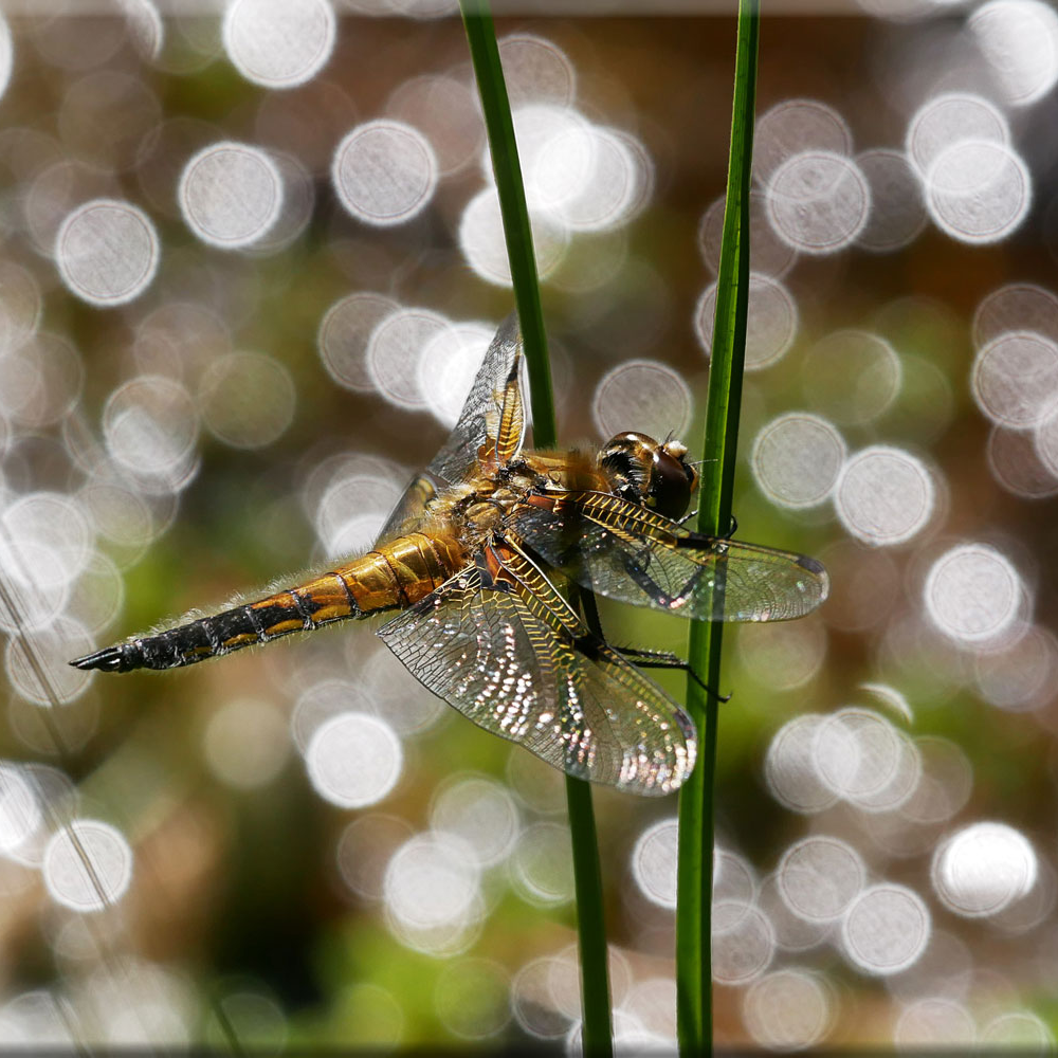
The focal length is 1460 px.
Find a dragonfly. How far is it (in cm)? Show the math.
Pixel: (516, 576)
Edge pixels: (78, 658), (827, 582)
Span in pixels = sqrt((827 - 78)^2 + (658 - 582)^2) = 753 px
Real span ≈ 5.3 cm
Distance from the camera = focal length * real span / span in pixels = 1460 * 5.3 / 753 = 10.3 cm
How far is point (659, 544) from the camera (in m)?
0.10
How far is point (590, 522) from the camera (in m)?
0.11
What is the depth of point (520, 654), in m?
0.10
